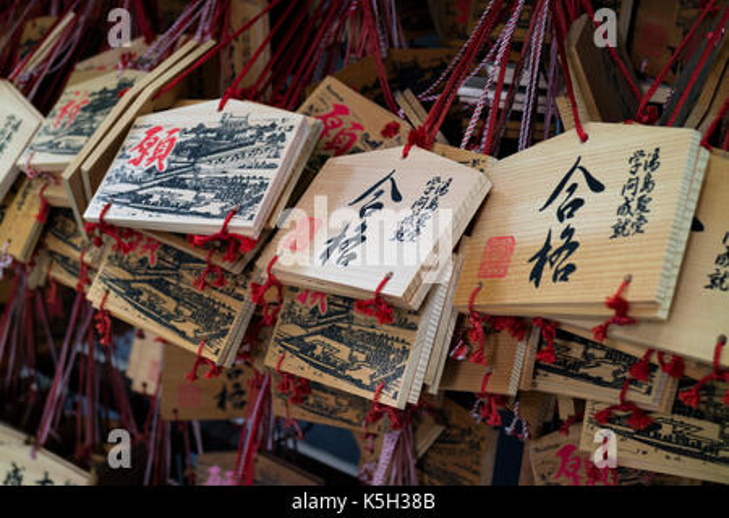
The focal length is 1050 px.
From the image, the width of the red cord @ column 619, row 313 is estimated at 1.8 centimeters.
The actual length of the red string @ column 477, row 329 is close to 4.4 centimeters.
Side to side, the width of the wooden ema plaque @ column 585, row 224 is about 15.4 centimeters.
